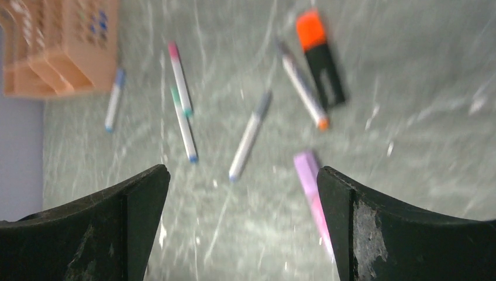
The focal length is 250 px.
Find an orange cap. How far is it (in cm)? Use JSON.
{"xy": [310, 30], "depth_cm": 27.6}
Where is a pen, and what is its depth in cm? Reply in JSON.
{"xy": [259, 113], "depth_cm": 32.2}
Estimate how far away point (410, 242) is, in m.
0.062
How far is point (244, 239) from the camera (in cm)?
33.7
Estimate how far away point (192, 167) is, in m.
0.390
